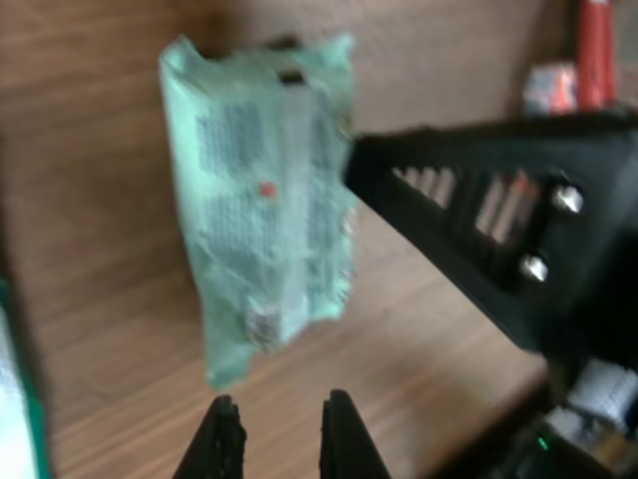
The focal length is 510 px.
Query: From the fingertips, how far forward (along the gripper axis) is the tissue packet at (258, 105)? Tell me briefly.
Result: 3.7 inches from the fingertips.
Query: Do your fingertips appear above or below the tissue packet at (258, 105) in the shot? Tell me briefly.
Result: In the shot, the fingertips are below the tissue packet at (258, 105).
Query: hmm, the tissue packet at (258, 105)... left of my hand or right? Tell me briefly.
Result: Left, judging by the image.
